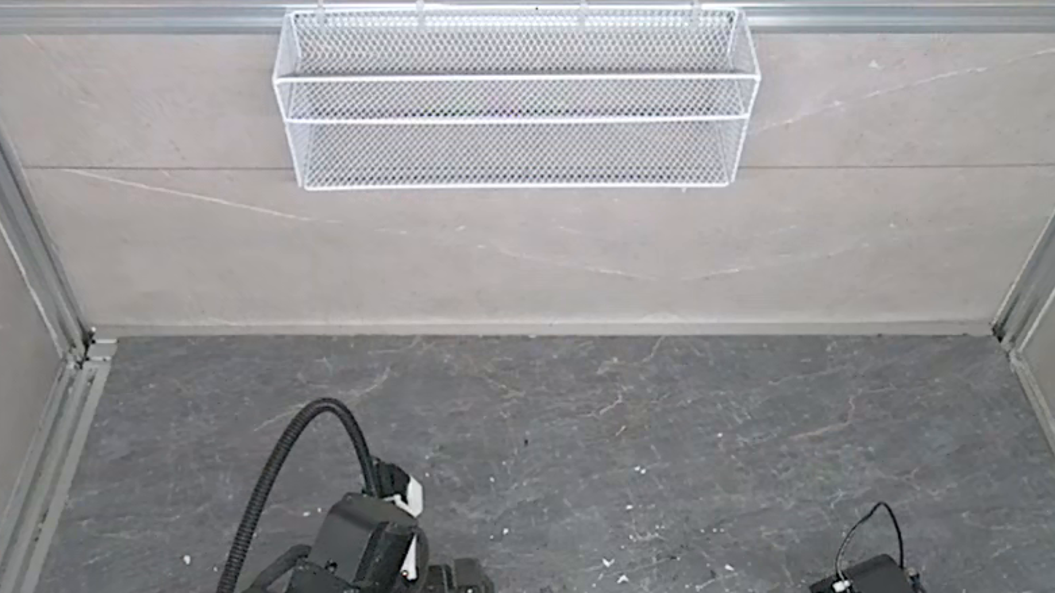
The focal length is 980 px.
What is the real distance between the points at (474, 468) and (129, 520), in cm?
37.8
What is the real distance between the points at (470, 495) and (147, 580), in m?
0.347
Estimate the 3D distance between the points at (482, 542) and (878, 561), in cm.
44.8
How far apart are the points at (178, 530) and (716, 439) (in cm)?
60.4
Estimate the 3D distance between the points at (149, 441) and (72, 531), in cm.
13.4
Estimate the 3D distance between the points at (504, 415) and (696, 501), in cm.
24.2
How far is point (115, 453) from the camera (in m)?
1.118
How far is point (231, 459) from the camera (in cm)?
111.4
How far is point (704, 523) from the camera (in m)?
1.057
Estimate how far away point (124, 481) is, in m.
1.091
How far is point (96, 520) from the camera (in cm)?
105.7
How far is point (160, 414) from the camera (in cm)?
115.4
